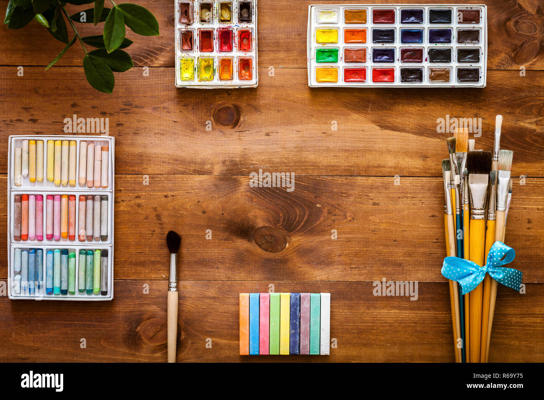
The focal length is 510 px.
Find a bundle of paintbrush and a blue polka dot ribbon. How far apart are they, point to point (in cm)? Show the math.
Bundle of paintbrush: pixel (474, 233), depth ≈ 57.1 cm
Blue polka dot ribbon: pixel (478, 272), depth ≈ 56.3 cm
Gap in the image plane ≈ 4.3 cm
Depth gap = 57.1 - 56.3 = 0.8 cm
Straight-line distance = √(gap in the image plane² + depth gap²) = √(4.3² + 0.8²) = 4.4 cm
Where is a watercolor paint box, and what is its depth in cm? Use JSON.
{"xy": [397, 44], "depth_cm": 58.3}
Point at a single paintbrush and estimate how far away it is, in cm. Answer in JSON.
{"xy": [476, 236], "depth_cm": 57.0}
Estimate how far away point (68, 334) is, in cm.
60.2
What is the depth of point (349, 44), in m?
0.584
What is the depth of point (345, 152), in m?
0.604
